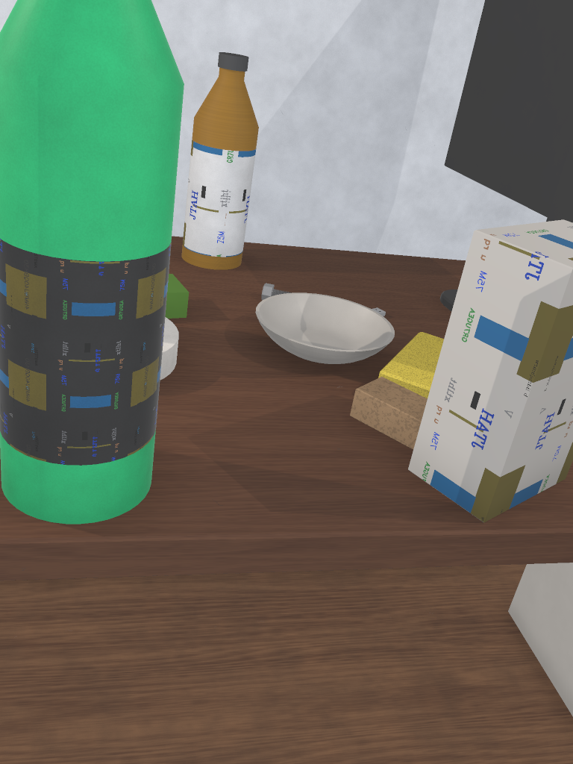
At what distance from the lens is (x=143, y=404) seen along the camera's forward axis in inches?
15.87

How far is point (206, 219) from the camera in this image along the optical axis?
30.90 inches

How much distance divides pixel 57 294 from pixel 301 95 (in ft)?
2.368

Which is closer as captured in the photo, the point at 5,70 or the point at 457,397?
the point at 5,70

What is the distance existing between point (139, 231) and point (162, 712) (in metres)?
0.927

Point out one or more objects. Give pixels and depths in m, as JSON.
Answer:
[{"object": "box", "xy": [503, 373], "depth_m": 0.438}]

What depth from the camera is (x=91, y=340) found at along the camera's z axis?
1.187 feet

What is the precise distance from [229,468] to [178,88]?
0.240 m

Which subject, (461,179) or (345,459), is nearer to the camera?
(345,459)

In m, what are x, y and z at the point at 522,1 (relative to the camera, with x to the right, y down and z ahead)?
(0.257, -0.415, 0.805)

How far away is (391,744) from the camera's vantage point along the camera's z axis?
1.094 m

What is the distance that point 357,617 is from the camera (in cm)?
131.0

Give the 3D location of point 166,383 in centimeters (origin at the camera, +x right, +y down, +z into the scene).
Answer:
(-9.2, 0.1, 56.9)

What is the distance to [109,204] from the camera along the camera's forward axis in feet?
1.093

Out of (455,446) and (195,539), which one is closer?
(195,539)

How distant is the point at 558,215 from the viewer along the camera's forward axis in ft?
2.369

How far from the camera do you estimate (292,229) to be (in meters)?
1.061

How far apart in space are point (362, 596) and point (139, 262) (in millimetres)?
1119
